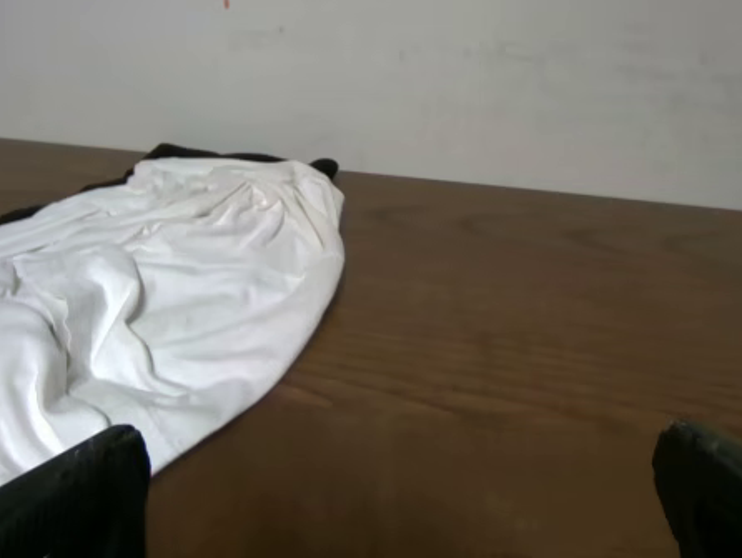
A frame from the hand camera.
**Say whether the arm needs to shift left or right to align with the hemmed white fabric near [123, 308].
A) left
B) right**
A

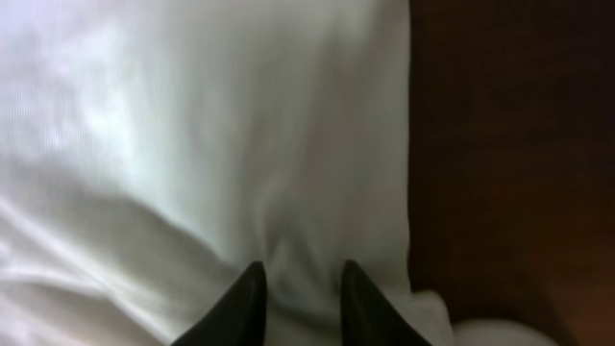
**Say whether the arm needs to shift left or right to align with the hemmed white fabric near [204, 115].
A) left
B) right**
A

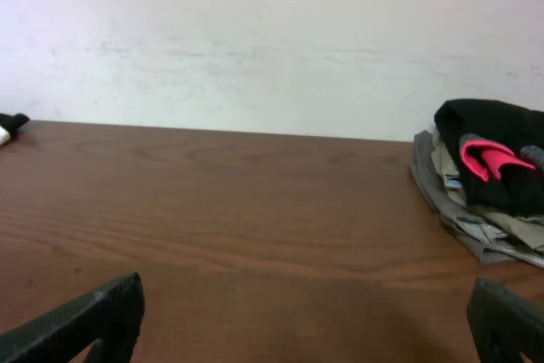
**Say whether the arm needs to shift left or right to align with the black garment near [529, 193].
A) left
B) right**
B

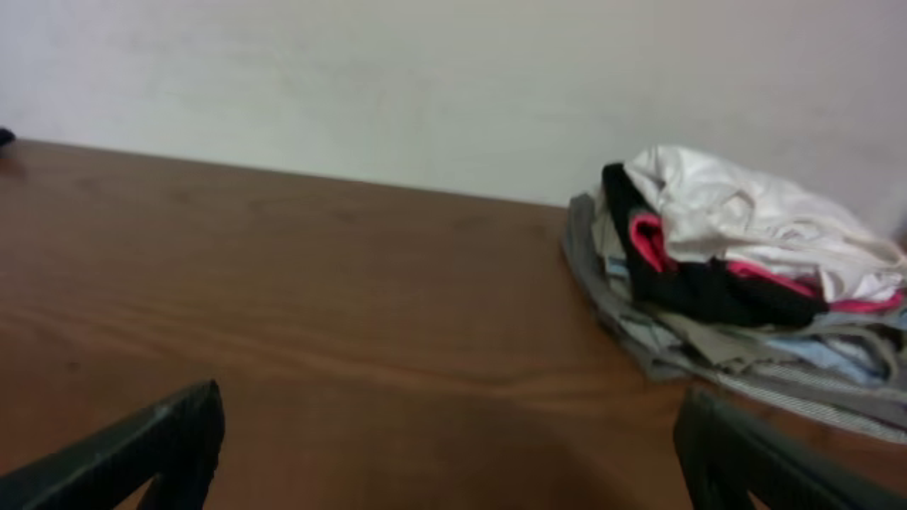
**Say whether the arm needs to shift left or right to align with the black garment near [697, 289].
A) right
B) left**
A

